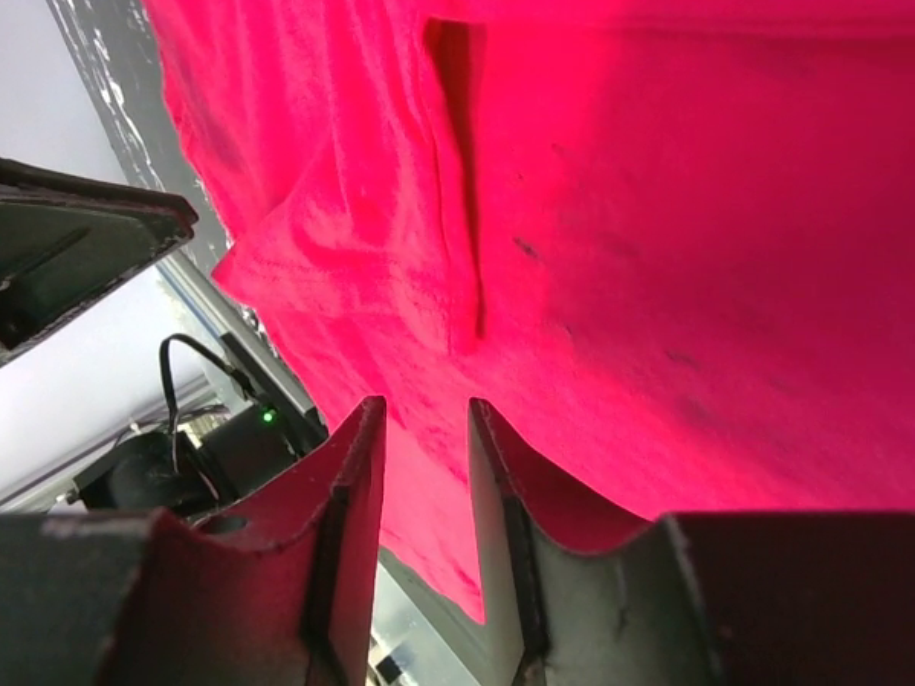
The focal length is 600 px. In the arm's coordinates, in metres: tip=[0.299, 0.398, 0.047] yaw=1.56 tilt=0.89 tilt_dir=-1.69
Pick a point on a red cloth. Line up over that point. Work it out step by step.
Red cloth: pixel (598, 196)
Going straight down, the gripper lands at: (524, 341)
Gap right in the image ≈ 0.014 m
Gap up in the image ≈ 0.053 m
Image right, in the arm's axes = (cos(yaw), sin(yaw)) = (cos(1.56), sin(1.56)) = (0.011, 1.000)
Image up, in the arm's axes = (-sin(yaw), cos(yaw)) = (-1.000, 0.011)
Move = gap right · image right + gap up · image up = 0.014 · (0.011, 1.000) + 0.053 · (-1.000, 0.011) = (-0.053, 0.015) m
Goal = tip + move = (0.299, 0.398) + (-0.053, 0.015) = (0.246, 0.413) m
Distance to move = √((-0.053)² + 0.015²) = 0.055 m
Lined up already (within 0.02 m)? 0.055 ≥ 0.02, so no
